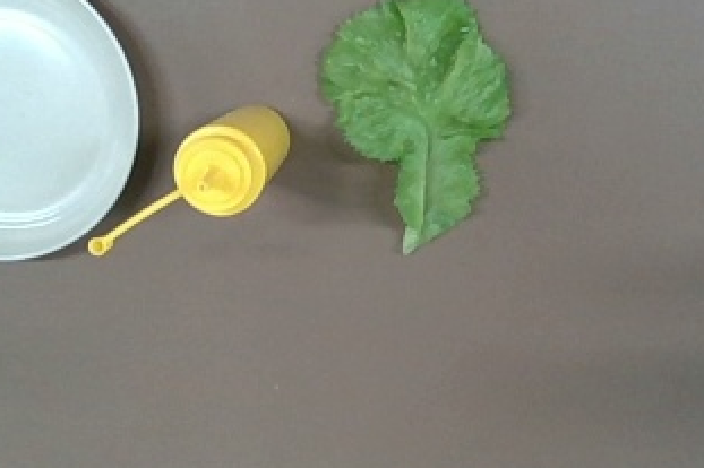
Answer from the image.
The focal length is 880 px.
(1) The yellow squeeze bottle remains still. In the picture, must the lettuce leaf travel down or up to get to it?
Solution: down
(2) Seen in the photo, is the lettuce leaf positioned left or right of the yellow squeeze bottle?
Solution: right
(3) Can you tell me if the lettuce leaf is too wide for a gripper that opens to 4.6 cm? Answer yes or no.
Solution: yes
